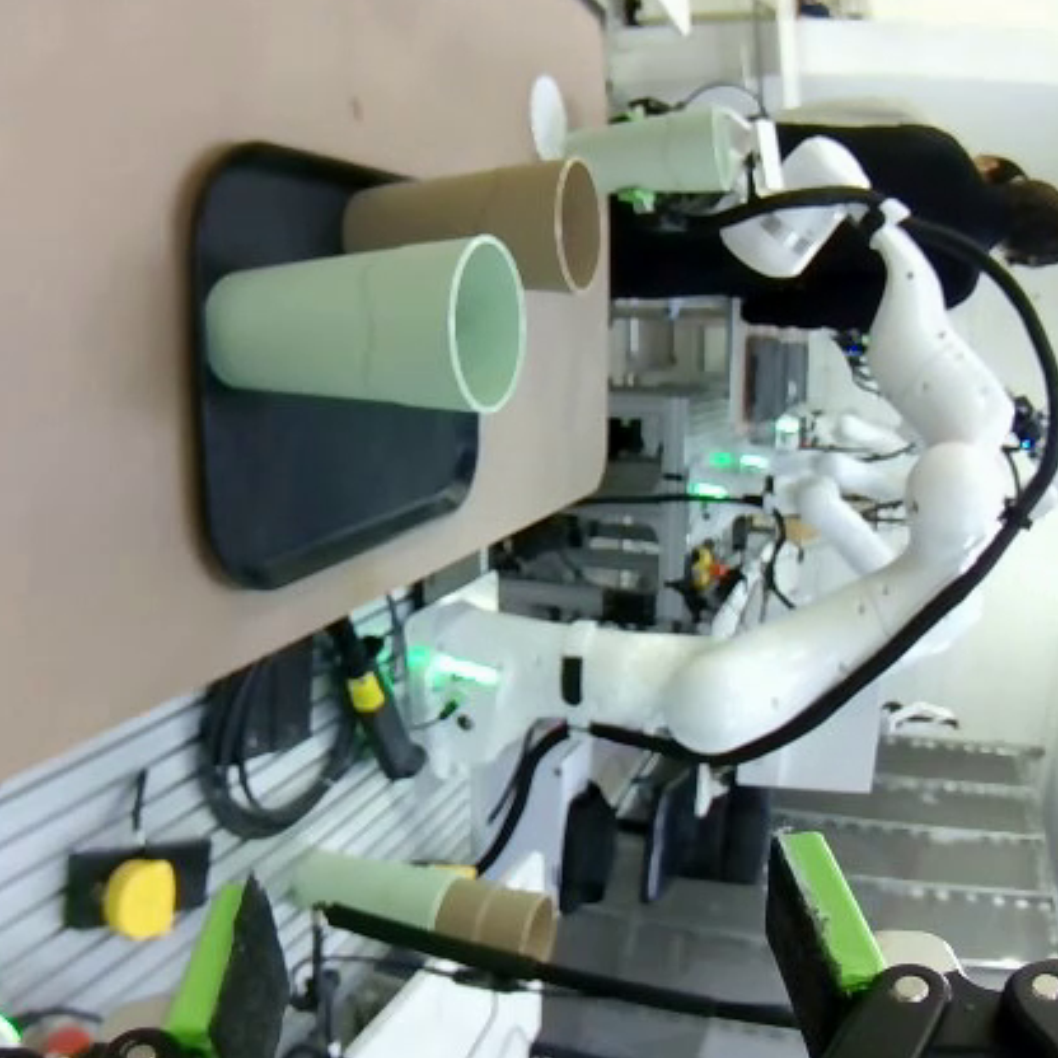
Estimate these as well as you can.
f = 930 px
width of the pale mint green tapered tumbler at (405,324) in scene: 7.2 cm
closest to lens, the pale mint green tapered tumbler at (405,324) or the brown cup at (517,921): the pale mint green tapered tumbler
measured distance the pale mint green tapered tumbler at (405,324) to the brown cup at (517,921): 58.3 cm
